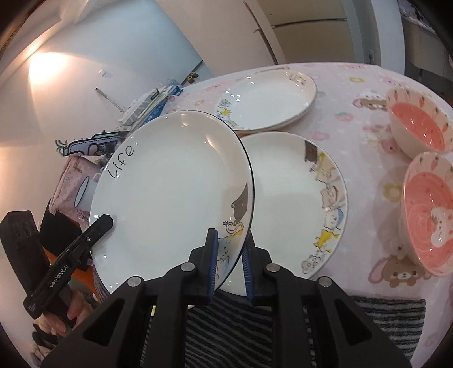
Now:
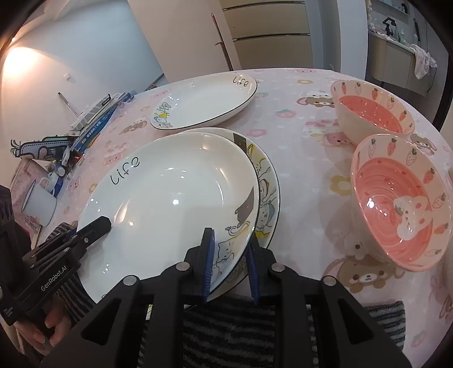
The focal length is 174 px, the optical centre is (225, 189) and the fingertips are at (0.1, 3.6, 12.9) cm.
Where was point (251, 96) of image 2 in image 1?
[313, 98]
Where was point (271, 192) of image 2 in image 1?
[340, 198]
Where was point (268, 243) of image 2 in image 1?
[337, 243]
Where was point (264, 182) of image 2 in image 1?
[334, 188]
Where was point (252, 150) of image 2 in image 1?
[323, 158]
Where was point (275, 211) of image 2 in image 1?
[344, 216]
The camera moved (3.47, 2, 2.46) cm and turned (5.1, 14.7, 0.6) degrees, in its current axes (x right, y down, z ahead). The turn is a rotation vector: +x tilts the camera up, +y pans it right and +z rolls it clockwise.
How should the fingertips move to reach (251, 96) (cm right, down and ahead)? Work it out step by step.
In image 1: (313, 98)
Lens distortion: too large to triangulate
Depth ~ 23.3 cm
Right of the camera ~ 3.9 cm
Down from the camera ~ -13.9 cm
From the fingertips = (right, down, depth) - fingertips = (3.9, -13.9, 23.3) - (0.1, 3.6, 12.9) = (3.8, -17.5, 10.4) cm
Is that point where the fingertips would close? no
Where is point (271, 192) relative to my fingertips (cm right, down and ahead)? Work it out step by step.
In image 1: (340, 198)
Lens distortion: too large to triangulate
Depth ~ 14.3 cm
Right of the camera = (x - centre x) * depth / focal length = (271 - 225) * 14.3 / 174 = 3.8 cm
Down from the camera = (y - centre y) * depth / focal length = (192 - 189) * 14.3 / 174 = 0.2 cm
From the fingertips = (right, down, depth) - fingertips = (3.8, 0.2, 14.3) - (0.1, 3.6, 12.9) = (3.7, -3.4, 1.4) cm
Is that point where the fingertips would close? no
